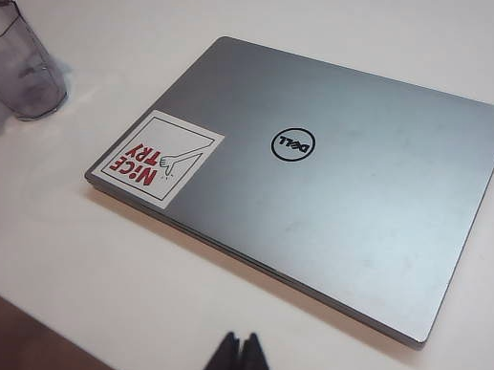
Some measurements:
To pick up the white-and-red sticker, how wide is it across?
4 in.

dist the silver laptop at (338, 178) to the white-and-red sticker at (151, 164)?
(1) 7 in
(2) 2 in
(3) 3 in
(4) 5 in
1

